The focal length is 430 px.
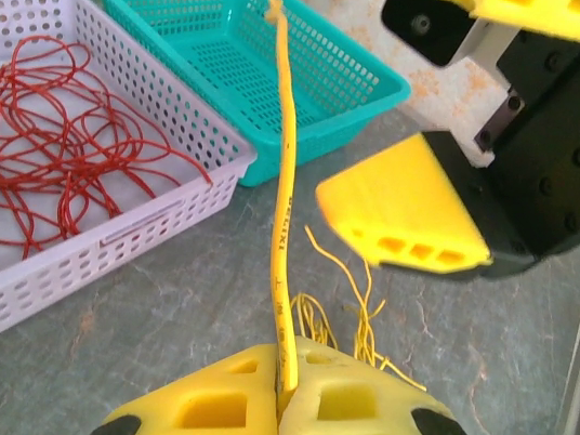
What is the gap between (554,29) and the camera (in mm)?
78

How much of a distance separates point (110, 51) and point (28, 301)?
0.310m

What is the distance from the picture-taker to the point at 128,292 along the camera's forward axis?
354mm

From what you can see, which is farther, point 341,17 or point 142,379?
point 341,17

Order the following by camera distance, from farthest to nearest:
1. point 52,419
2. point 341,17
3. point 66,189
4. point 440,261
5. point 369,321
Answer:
point 341,17 → point 369,321 → point 66,189 → point 52,419 → point 440,261

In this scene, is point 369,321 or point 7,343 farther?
point 369,321

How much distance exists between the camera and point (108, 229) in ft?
0.957

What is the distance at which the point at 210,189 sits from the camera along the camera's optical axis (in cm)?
38.4

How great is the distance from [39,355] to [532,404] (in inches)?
16.90

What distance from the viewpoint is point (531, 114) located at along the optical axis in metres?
0.152

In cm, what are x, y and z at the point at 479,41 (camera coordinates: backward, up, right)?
(-16.1, 6.7, 7.3)

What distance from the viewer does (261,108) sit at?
0.574 meters

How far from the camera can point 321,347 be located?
0.087 meters

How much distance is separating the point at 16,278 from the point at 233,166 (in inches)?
7.23

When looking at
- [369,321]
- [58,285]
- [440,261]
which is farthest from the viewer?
[369,321]

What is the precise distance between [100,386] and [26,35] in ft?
1.352

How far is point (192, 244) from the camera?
0.404 m

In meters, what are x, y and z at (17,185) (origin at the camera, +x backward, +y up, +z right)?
(-0.374, 0.029, -0.244)

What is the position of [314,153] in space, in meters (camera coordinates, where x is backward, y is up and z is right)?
(-0.506, 0.077, 0.029)

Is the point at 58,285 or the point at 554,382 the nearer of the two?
the point at 58,285

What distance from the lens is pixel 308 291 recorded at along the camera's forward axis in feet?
1.349

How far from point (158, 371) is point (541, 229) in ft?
0.914

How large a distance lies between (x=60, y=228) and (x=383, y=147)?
1.405 feet
